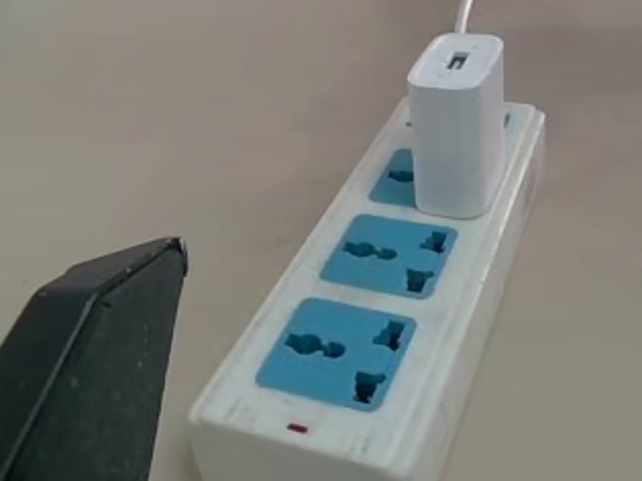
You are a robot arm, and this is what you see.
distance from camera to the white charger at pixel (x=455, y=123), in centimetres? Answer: Around 23.2 cm
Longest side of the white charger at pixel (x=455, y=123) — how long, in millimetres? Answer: Around 58 mm
